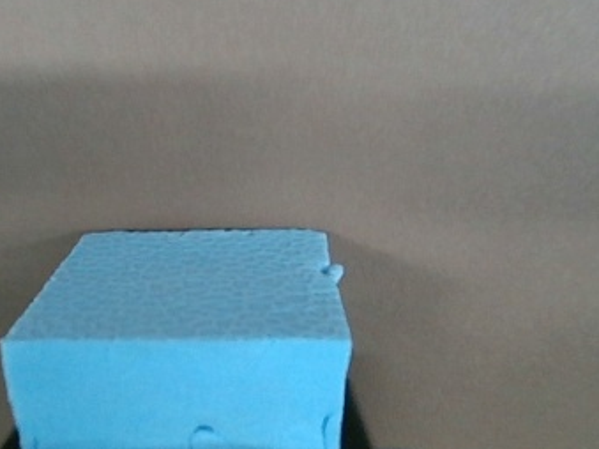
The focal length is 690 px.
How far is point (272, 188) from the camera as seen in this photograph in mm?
163

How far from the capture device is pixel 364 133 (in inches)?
6.25

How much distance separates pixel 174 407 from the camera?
118 mm

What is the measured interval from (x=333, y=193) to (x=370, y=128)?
1.8 cm

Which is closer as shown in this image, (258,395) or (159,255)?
(258,395)

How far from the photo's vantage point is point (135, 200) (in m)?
0.163

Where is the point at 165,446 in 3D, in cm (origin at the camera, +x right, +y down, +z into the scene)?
(-2.4, 3.8, 12.0)

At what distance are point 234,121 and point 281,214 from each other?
25 millimetres

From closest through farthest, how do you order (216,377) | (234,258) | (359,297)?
(216,377) → (234,258) → (359,297)

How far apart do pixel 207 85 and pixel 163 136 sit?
0.016m

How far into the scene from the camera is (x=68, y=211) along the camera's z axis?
0.538 feet

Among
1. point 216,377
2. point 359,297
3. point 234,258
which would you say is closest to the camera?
point 216,377

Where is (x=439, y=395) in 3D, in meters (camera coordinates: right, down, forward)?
(0.034, 0.042, 0.178)

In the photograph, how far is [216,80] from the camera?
15.5 centimetres

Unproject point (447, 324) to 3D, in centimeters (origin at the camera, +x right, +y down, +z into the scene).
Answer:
(3.6, 2.4, 17.2)

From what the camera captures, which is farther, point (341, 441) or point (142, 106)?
point (142, 106)

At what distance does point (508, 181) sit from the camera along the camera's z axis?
162 millimetres

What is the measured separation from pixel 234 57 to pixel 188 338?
0.228ft

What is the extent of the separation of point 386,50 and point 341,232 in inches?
1.70

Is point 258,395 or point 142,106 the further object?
point 142,106

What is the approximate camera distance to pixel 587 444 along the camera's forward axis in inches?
7.11

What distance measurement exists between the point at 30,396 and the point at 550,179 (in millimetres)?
120

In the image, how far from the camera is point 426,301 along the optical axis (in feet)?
0.559
